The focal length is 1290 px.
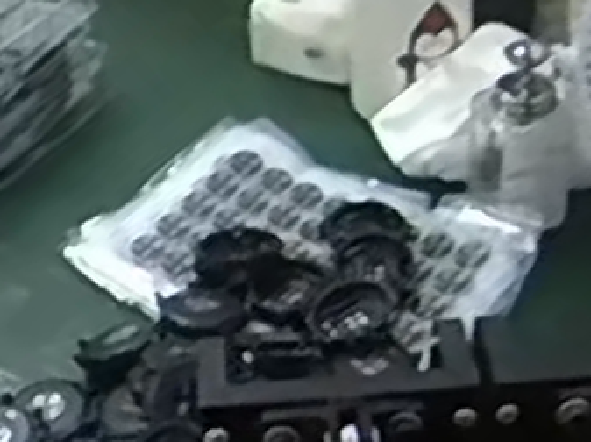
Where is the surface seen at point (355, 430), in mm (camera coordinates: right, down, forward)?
(19, 65, 401)

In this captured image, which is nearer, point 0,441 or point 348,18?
point 0,441

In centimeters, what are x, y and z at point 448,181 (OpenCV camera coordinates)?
(10.4, -2.7, 88.8)

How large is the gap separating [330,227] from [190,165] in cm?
11.0

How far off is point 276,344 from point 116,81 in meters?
0.329

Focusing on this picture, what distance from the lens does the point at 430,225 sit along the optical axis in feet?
2.684

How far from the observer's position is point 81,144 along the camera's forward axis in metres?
0.952

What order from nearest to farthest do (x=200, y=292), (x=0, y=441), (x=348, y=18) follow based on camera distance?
(x=0, y=441) < (x=200, y=292) < (x=348, y=18)

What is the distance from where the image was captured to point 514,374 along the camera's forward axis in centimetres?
44.0

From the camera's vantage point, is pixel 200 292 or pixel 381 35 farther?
pixel 381 35

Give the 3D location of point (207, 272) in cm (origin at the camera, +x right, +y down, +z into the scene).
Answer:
(-5.4, 3.2, 79.2)

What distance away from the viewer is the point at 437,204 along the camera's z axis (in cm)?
83.5

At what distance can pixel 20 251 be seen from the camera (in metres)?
0.852

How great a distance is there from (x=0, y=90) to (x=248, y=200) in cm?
18.6

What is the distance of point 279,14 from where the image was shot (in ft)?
3.246

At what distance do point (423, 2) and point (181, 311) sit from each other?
0.970 feet

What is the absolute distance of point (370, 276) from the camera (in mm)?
770

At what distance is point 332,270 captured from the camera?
30.97 inches

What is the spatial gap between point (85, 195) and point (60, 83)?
104 millimetres

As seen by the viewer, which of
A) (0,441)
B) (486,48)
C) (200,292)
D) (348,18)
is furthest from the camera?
(348,18)

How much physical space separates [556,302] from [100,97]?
36.6 cm

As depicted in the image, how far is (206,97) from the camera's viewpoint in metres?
0.987
